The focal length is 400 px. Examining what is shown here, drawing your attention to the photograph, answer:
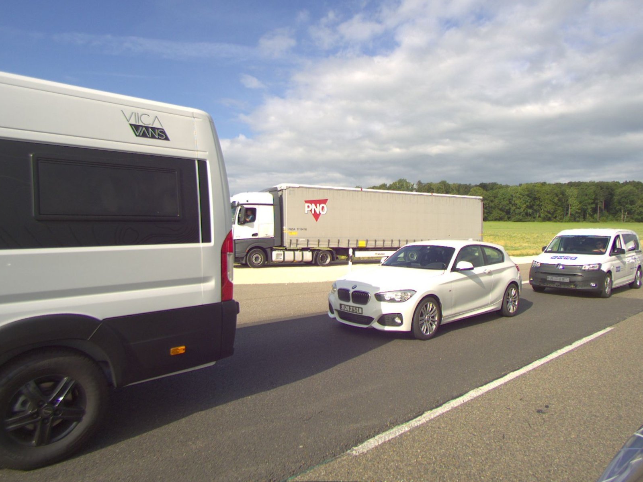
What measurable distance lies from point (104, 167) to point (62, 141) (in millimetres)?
285

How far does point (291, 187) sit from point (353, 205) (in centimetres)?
364

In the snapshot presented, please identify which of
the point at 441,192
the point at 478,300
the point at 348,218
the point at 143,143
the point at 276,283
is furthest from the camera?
the point at 441,192

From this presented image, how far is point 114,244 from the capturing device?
285 cm

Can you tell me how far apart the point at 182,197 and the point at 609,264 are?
1068 cm

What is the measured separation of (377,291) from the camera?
18.8 ft

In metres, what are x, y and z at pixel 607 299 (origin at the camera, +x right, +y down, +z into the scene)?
(6.84, 1.34, 9.48)

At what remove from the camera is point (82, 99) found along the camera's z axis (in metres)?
2.78

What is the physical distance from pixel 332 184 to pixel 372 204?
2.61 meters

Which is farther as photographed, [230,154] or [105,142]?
[230,154]

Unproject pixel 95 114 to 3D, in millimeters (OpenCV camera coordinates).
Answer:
(-1593, -863, 2832)

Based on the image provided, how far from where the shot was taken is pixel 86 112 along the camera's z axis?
9.15 feet

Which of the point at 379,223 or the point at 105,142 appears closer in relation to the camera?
the point at 105,142

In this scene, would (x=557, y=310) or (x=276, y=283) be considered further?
(x=276, y=283)

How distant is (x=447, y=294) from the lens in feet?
19.9

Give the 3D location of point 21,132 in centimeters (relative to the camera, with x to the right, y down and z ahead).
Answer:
(-190, -66, 254)

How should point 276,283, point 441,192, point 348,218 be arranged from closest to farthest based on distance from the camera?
point 276,283, point 348,218, point 441,192

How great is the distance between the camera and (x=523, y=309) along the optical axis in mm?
8096

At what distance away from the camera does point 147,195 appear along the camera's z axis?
3073 millimetres

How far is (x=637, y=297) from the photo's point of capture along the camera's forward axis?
9798 millimetres

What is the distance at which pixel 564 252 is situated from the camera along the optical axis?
34.7 feet

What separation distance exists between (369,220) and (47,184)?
738 inches

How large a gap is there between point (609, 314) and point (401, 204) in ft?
52.0
